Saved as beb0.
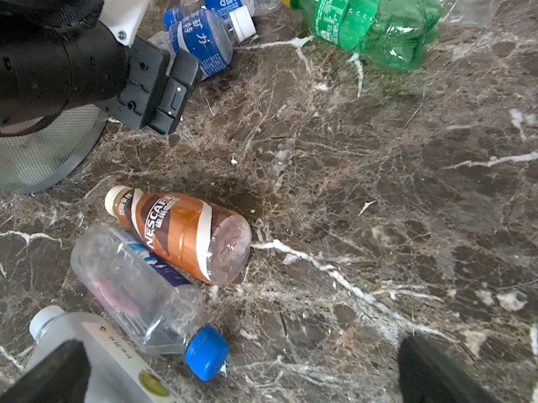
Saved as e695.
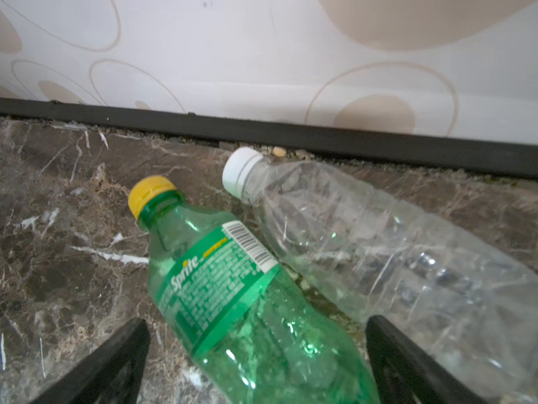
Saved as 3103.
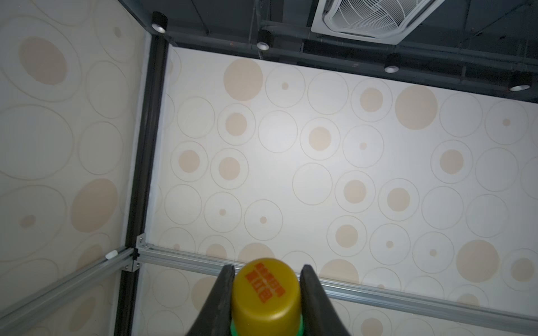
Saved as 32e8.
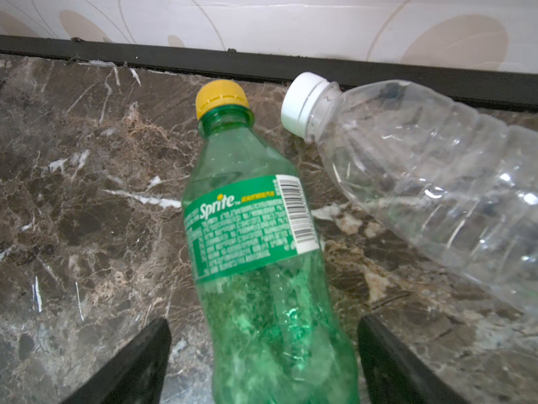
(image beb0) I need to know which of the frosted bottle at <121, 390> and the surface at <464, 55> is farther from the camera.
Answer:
The surface at <464, 55>.
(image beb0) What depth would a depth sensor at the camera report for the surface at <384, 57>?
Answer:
28.3 cm.
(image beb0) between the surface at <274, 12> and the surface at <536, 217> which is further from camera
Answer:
The surface at <274, 12>.
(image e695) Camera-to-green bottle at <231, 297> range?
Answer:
9.5 cm.
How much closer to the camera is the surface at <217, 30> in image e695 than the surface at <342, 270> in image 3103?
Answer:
35.8 cm.
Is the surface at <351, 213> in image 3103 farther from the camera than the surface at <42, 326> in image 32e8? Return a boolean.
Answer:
True
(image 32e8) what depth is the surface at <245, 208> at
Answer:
8.6 cm.
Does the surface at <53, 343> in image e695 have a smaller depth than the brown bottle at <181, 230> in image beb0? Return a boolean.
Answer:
True
